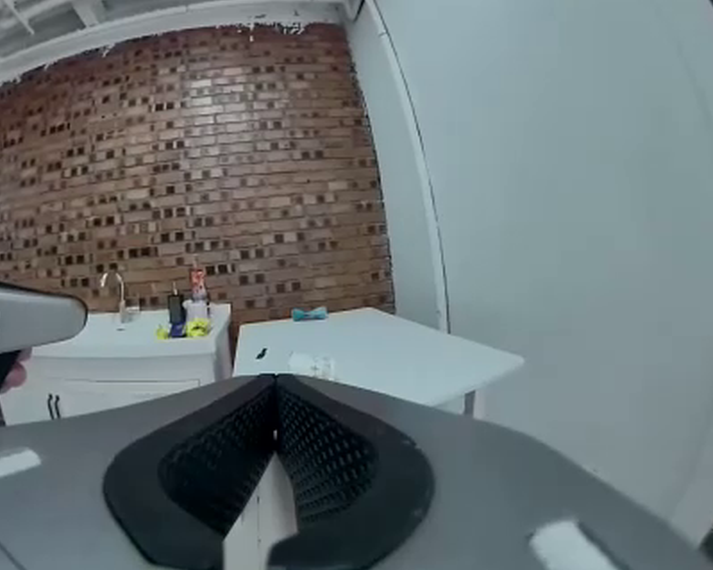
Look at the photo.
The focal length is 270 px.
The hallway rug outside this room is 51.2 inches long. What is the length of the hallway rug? The hallway rug is 51.2 inches long.
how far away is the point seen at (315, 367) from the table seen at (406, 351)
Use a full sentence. A string stretched from the table seen at (406, 351) to the point seen at (315, 367) would measure 293 mm.
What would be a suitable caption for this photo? A gripper's view of a room with a white table and a sink.
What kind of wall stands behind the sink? A brown brick wall stands behind the sink.
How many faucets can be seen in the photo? There is one faucet.
